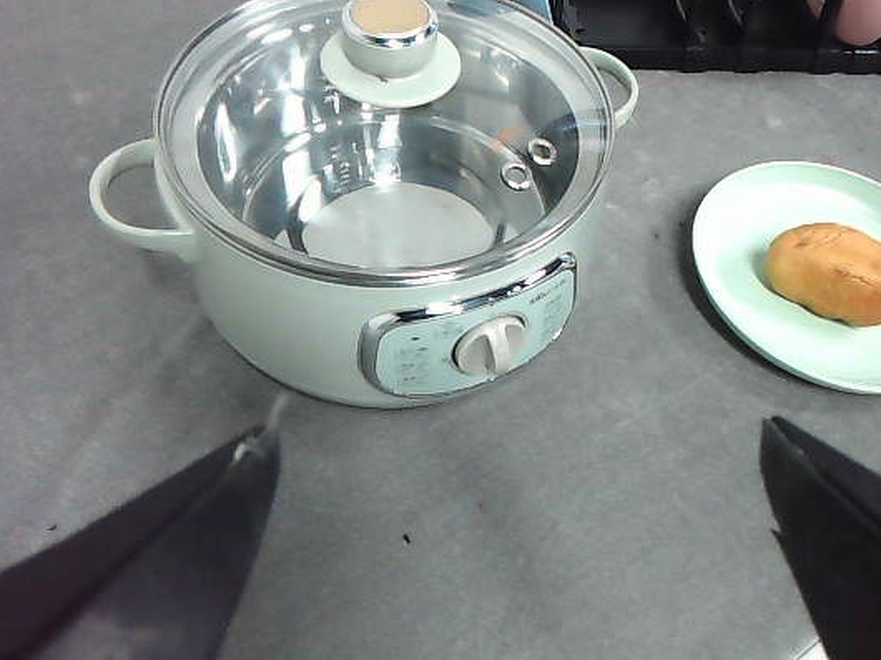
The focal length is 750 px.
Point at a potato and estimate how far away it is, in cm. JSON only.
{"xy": [828, 268], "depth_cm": 49.7}
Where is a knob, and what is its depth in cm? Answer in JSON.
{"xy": [487, 351], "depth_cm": 37.9}
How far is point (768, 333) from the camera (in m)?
0.515
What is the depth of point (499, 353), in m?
0.375
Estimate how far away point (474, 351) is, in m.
0.377
